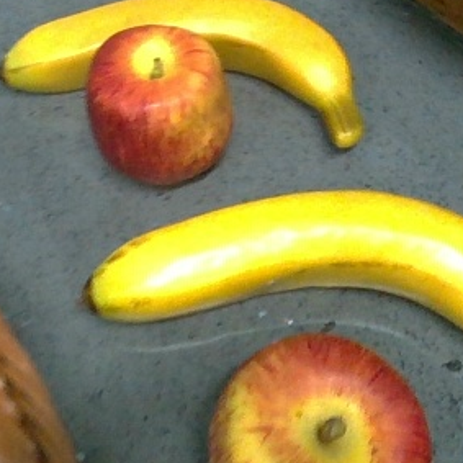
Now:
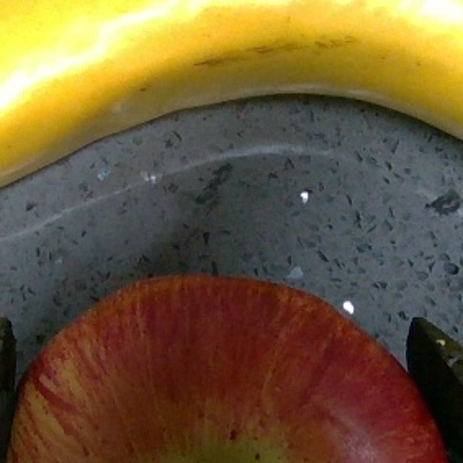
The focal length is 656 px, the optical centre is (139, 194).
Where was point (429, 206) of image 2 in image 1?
[444, 365]
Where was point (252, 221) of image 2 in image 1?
hidden
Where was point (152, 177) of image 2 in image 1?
[290, 321]
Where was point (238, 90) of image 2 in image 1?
[347, 281]
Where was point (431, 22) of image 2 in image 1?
[451, 265]
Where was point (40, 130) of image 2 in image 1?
[246, 281]
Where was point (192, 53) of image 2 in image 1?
[330, 258]
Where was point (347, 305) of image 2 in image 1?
hidden
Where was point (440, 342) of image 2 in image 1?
on the gripper
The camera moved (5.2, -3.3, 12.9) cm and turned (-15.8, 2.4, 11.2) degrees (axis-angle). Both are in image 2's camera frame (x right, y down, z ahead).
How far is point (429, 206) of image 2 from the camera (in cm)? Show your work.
In image 1: (444, 365)
Lens distortion: small
Without the rotation = (444, 365) rotated by (15.8, -2.4, -11.2) degrees = (414, 123)
Shift in y = 123 - 206 = -83 px
Pixels from centre = 123 - 194 = -71 px
Depth = (focal length * move down - pixels from centre * move ahead) / shift = (656 * (-3.3) - (-71) * 12.9) / (-83) = (-2164.8 - (-915.9)) / (-83) = -1248.9 / (-83) = 15.0 cm
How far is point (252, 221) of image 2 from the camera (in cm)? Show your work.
In image 1: hidden, so can't triangulate
Estimated depth: about 15.2 cm
